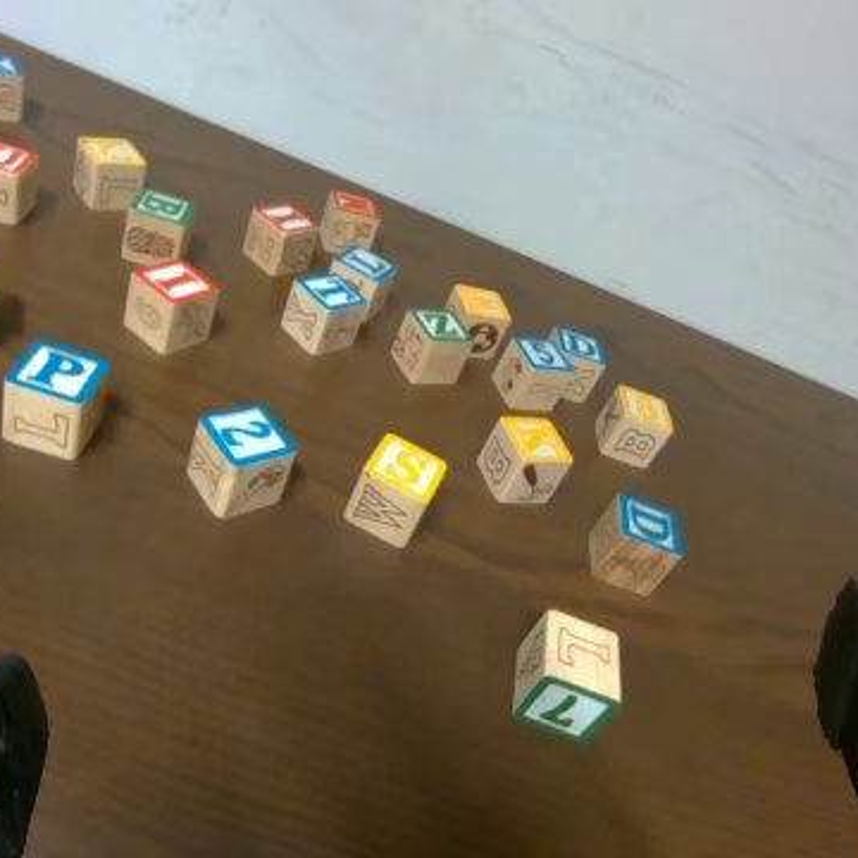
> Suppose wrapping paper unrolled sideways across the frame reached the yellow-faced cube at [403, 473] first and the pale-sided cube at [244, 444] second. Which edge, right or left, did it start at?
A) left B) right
B)
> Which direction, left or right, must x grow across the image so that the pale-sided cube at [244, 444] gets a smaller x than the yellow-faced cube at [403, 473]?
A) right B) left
A)
